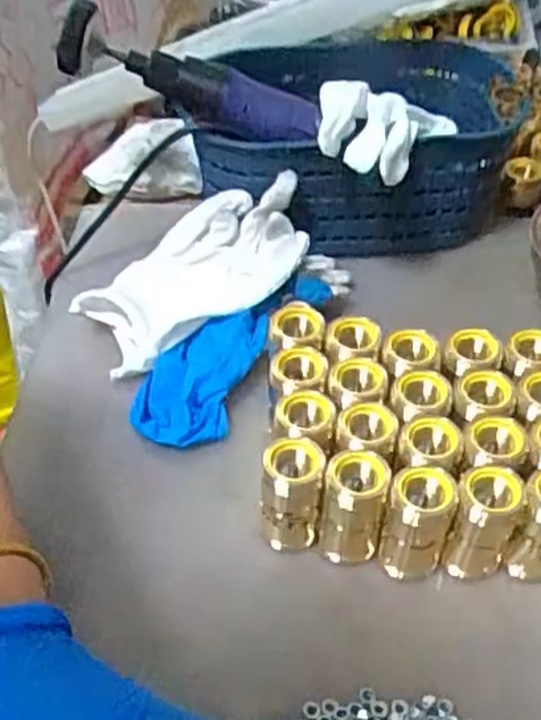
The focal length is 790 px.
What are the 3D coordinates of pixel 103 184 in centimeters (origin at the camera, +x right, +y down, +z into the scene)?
(-13.9, -14.3, 68.6)

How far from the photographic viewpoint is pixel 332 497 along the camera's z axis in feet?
1.24

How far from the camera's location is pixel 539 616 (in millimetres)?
386

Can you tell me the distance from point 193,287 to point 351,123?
0.477ft

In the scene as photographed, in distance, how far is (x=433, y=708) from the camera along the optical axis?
347mm

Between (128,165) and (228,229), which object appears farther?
(128,165)

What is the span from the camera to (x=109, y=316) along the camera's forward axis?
47.7 cm

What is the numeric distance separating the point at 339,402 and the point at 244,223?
177 mm

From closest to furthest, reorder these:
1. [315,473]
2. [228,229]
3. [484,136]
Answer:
[315,473]
[228,229]
[484,136]

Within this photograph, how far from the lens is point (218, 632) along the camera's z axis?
1.386 ft

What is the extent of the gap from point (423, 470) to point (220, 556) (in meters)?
0.13

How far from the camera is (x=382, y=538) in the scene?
1.306 feet

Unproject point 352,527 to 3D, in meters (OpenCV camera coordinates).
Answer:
(0.041, 0.085, 0.395)

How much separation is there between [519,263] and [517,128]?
152 mm

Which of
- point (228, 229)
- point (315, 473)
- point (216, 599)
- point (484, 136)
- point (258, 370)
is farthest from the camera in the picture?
point (484, 136)

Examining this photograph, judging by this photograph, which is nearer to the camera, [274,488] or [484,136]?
[274,488]

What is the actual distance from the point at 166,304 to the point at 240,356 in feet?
0.36

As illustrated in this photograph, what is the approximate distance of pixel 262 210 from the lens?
1.744 feet

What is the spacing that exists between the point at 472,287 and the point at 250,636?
0.928 feet

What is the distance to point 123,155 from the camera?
2.187ft

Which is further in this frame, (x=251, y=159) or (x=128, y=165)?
(x=128, y=165)

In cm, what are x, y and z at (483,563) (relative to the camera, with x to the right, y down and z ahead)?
(10.9, 10.4, 39.6)

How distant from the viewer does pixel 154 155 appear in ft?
2.11
